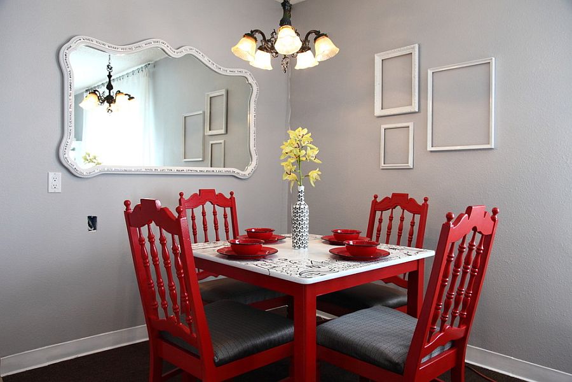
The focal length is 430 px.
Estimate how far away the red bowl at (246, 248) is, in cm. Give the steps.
Edge pixels: (230, 246), (262, 246)
Physical size: about 14.5 cm
Apparent size = 262 - 230 = 32 px
Depth = focal length * physical size / apparent size = 430 * 14.5 / 32 = 194.8 cm
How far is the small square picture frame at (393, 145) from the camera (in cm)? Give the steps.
Edge pixels: (396, 123), (396, 169)
Physical size: about 31.6 cm
Apparent size = 169 - 123 = 46 px
Depth = focal length * physical size / apparent size = 430 * 31.6 / 46 = 295.4 cm
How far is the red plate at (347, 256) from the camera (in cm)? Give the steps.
Edge pixels: (329, 252), (389, 254)
Physical size: about 27.4 cm
Apparent size = sqrt((389 - 329)^2 + (254 - 252)^2) = 60 px
Depth = focal length * physical size / apparent size = 430 * 27.4 / 60 = 196.4 cm
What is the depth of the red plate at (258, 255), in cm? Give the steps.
Edge pixels: (217, 251), (278, 251)
Physical size: about 27.7 cm
Apparent size = 278 - 217 = 61 px
Depth = focal length * physical size / apparent size = 430 * 27.7 / 61 = 195.3 cm
